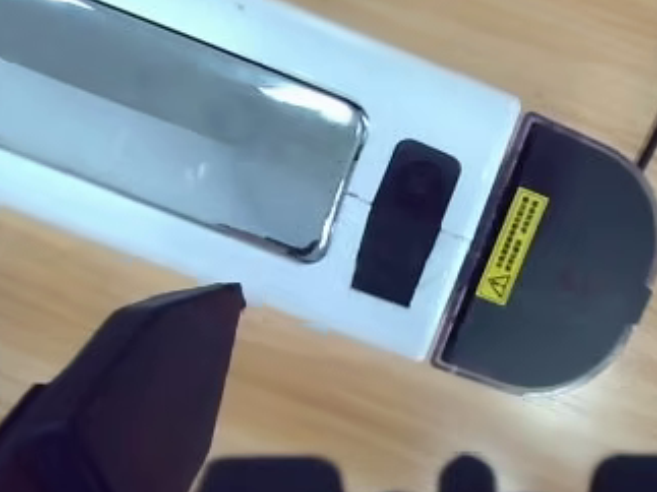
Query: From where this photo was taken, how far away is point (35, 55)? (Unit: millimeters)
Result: 203 mm
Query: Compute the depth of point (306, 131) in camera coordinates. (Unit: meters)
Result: 0.185 m
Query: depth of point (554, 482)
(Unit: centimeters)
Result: 38.3 cm
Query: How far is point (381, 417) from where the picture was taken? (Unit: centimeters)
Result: 41.0 cm
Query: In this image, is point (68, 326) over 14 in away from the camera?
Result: yes
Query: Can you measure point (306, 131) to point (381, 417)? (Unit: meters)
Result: 0.274 m
